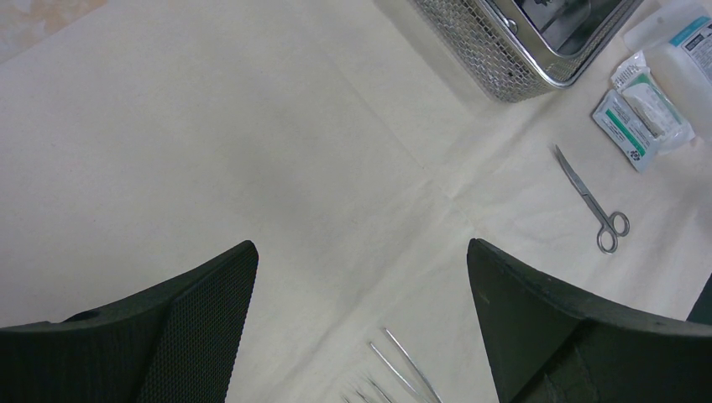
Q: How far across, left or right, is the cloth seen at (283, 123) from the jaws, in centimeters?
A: I'd say 6.5 cm left.
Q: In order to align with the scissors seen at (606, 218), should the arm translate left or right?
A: Pretty sure it's right.
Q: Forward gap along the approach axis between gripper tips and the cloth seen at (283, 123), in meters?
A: 0.159 m ahead.
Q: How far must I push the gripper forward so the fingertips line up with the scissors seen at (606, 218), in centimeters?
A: 16.0 cm in the pointing direction.
